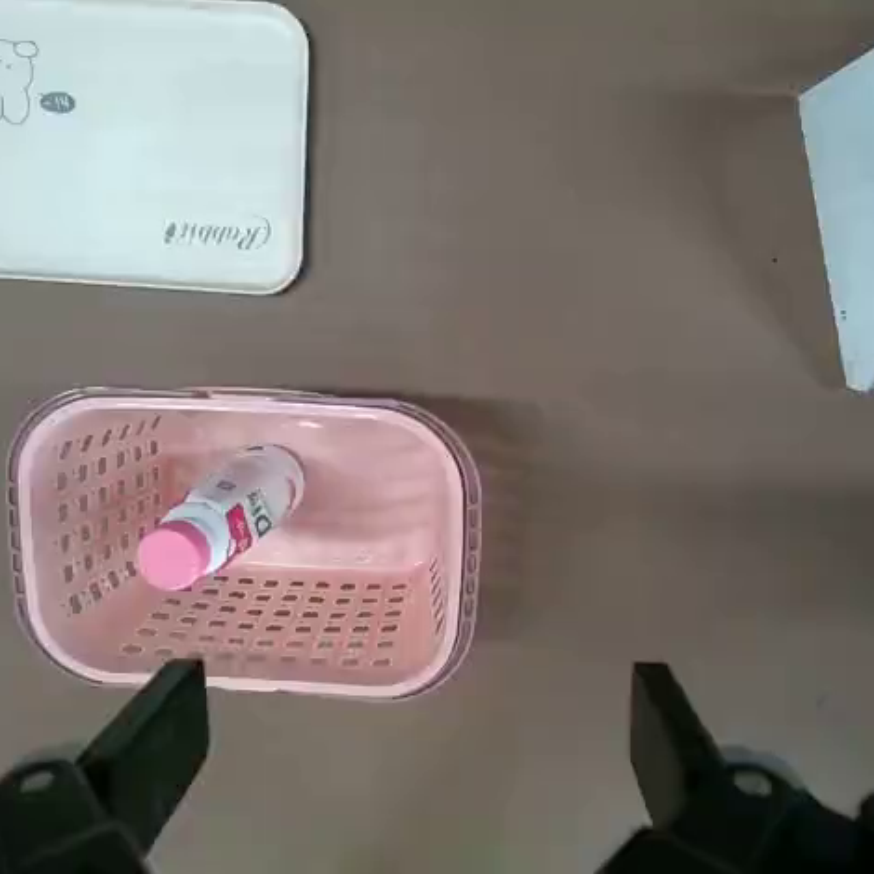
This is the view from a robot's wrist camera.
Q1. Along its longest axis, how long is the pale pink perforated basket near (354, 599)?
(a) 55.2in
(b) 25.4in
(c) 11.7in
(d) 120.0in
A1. c

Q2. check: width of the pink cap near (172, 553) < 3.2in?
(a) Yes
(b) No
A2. a

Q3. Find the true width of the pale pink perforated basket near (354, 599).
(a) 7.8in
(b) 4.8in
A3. a

